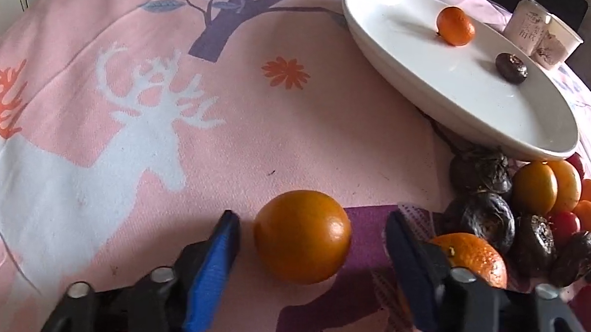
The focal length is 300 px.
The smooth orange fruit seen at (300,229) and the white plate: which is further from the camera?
The white plate.
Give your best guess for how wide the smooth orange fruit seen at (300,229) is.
36 millimeters.
